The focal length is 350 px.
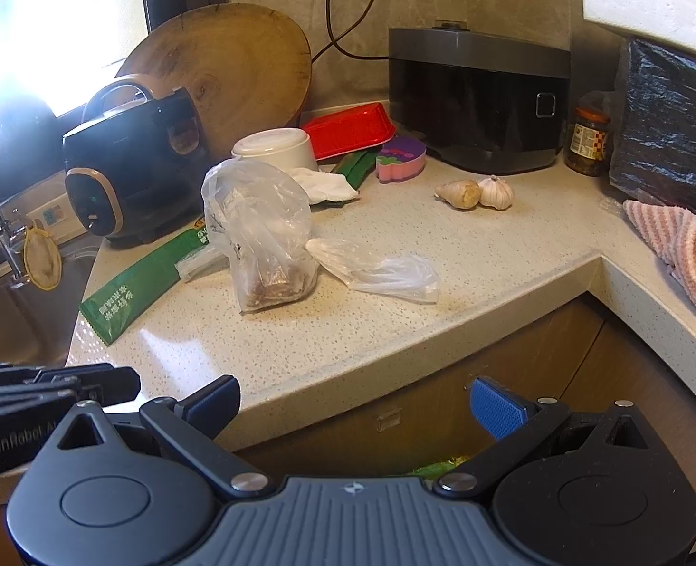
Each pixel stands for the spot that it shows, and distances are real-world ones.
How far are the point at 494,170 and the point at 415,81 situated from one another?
0.202 meters

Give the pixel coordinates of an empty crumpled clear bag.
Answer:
(379, 271)

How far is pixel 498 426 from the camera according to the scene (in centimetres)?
10.6

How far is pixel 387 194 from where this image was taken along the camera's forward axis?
0.483 m

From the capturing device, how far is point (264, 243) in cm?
31.7

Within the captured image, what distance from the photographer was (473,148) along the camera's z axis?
0.505 metres

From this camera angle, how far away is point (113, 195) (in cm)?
36.5

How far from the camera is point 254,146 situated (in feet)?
1.544

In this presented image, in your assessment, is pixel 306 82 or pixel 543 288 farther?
pixel 306 82

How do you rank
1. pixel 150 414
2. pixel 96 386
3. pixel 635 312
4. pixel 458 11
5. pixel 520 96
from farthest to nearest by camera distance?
pixel 458 11 → pixel 520 96 → pixel 635 312 → pixel 96 386 → pixel 150 414

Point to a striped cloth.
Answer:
(683, 254)

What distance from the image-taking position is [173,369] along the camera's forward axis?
0.275 m

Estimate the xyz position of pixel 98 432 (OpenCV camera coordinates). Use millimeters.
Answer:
(-60, 35, 64)

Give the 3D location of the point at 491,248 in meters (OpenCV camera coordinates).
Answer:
(0.157, -0.038, 0.367)

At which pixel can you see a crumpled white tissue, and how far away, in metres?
(324,185), 0.465 metres

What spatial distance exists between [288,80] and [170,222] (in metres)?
0.317

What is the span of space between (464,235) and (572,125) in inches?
16.38

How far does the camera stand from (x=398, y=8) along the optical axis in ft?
2.100

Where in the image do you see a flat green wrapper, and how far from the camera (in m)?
[137, 283], 0.336 m

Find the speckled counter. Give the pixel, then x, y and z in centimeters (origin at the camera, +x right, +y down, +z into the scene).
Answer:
[350,325], at (0.2, 3.6, 30.0)

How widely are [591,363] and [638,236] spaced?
0.192 m

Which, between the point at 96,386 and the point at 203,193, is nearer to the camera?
the point at 96,386
